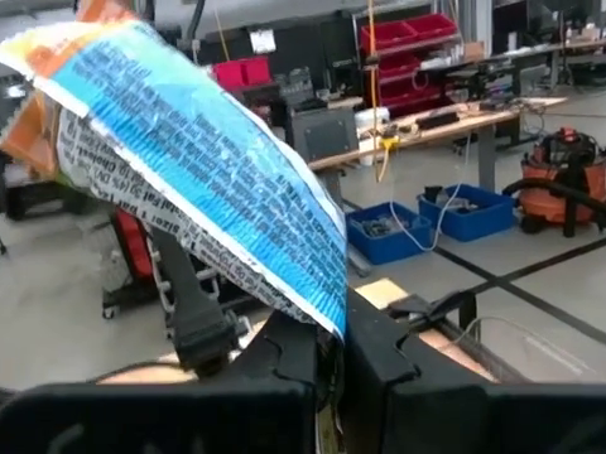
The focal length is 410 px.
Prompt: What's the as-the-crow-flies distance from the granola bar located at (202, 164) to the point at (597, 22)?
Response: Approximately 7.22 m.

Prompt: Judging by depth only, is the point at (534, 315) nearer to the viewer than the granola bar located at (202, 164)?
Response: no

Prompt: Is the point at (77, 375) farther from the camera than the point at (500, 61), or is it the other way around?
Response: the point at (500, 61)

